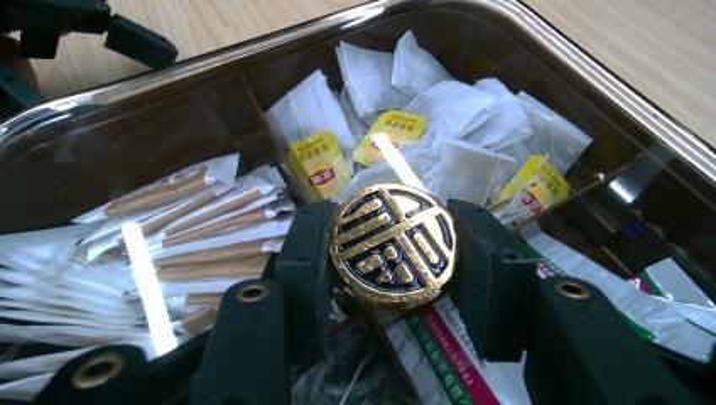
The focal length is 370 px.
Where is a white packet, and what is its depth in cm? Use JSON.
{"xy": [215, 171], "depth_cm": 16.7}
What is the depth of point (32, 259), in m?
0.145
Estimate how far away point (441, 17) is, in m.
0.192
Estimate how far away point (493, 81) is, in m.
0.177
